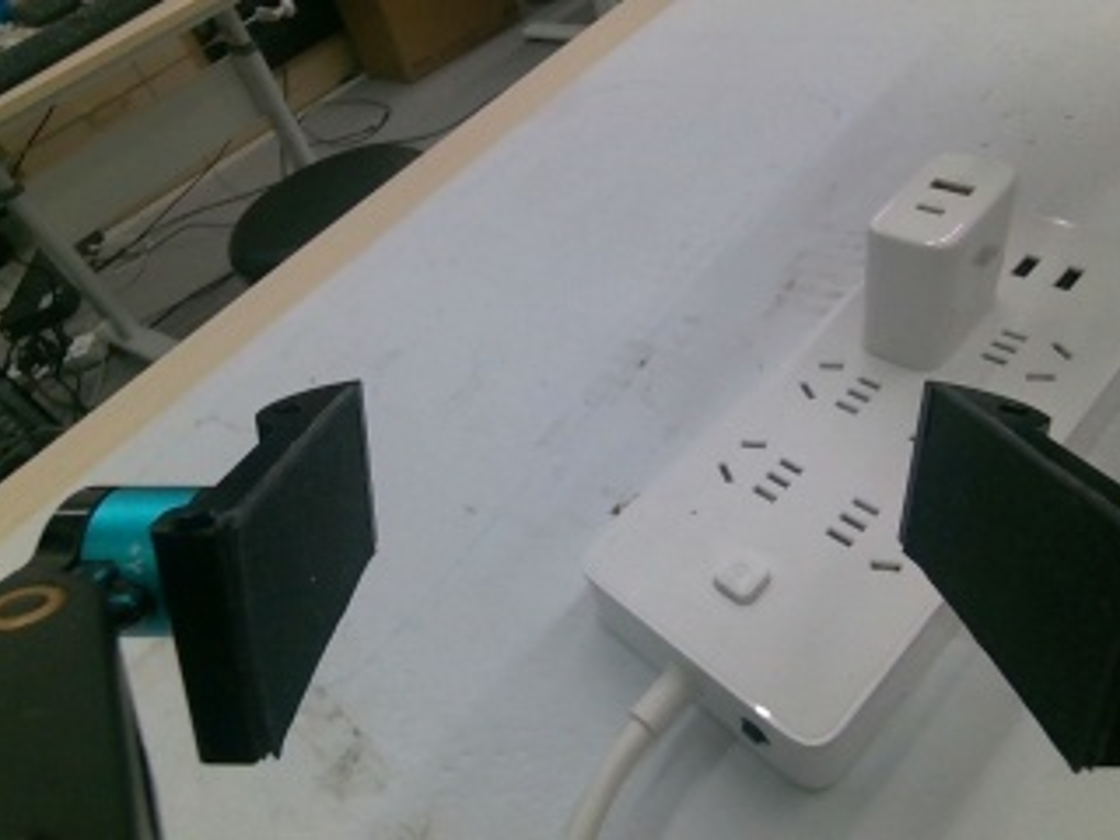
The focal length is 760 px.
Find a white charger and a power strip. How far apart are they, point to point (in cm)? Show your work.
White charger: at (939, 232), depth: about 21.3 cm
Power strip: at (757, 586), depth: about 20.3 cm
Offset in the image plane: about 11.1 cm
Depth offset = 21.3 - 20.3 = 1.0 cm
Straight-line distance = sqrt(offset in the image plane^2 + depth offset^2) = sqrt(11.1^2 + 1.0^2) = 11.1 cm
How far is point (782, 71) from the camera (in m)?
0.465
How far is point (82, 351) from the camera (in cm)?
163.5
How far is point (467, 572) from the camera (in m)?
0.269
